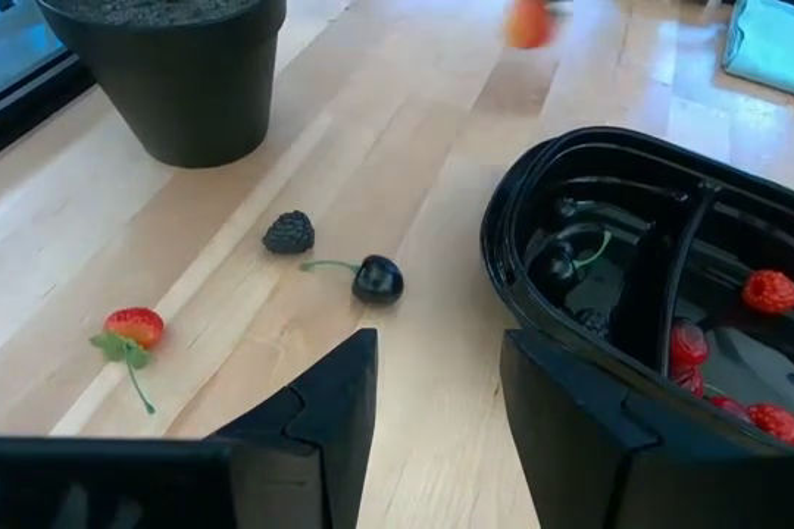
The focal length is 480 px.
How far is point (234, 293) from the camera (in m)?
0.241
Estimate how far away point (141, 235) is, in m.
0.254
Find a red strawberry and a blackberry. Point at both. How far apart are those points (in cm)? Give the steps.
Red strawberry: pixel (772, 296), depth ≈ 25.4 cm
Blackberry: pixel (288, 237), depth ≈ 24.8 cm
Offset across the image ≈ 26.1 cm
Depth offset = 25.4 − 24.8 = 0.6 cm
Total distance = √(offset across the image² + depth offset²) = √(26.1² + 0.6²) = 26.1 cm
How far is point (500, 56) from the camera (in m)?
0.390
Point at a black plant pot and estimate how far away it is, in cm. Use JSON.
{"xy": [184, 75], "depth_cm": 22.3}
